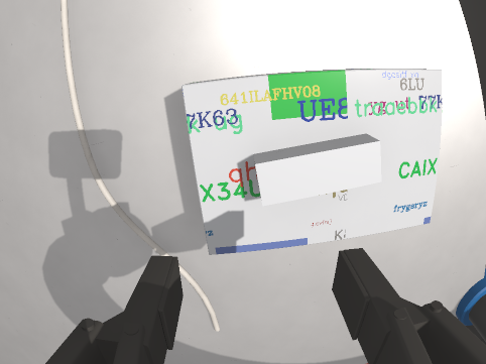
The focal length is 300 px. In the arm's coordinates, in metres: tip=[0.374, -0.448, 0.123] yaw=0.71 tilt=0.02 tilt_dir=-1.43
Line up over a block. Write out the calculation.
Block: pixel (318, 168)
Going straight down, the gripper lands at: (249, 187)
Offset right in the picture ≈ 0.044 m
Offset up in the picture ≈ 0.021 m
Picture right, in the arm's axes = (cos(yaw), sin(yaw)) = (cos(0.71), sin(0.71)) = (0.758, 0.652)
Picture up, in the arm's axes = (-sin(yaw), cos(yaw)) = (-0.652, 0.758)
Move = offset right * picture right + offset up * picture up = 0.044 * (0.758, 0.652) + 0.021 * (-0.652, 0.758) = (0.020, 0.045) m
New position = tip + move = (0.374, -0.448) + (0.020, 0.045) = (0.394, -0.403) m
Distance to move = sqrt(0.020^2 + 0.045^2) = 0.049 m
Lined up already (within 0.02 m)? 0.049 >= 0.02, so no
